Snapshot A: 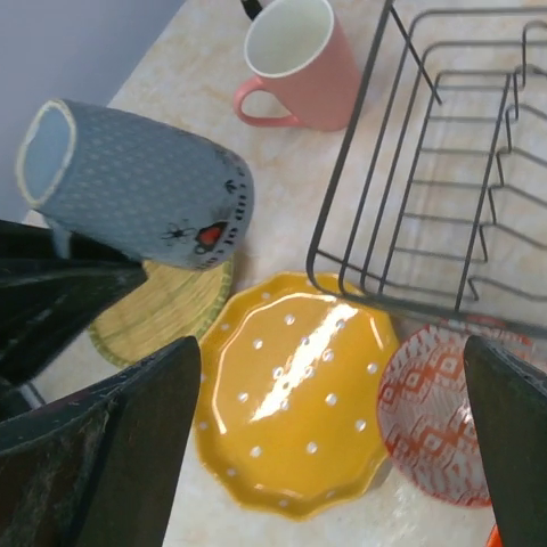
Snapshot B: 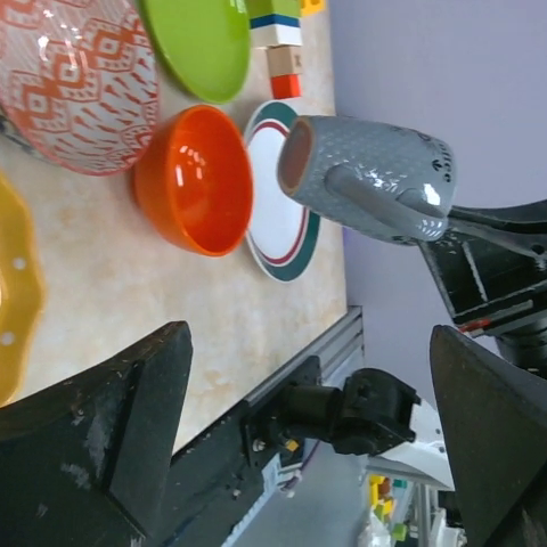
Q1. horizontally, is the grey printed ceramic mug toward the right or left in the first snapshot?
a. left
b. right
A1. a.

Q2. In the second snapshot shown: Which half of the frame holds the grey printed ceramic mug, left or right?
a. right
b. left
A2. a.

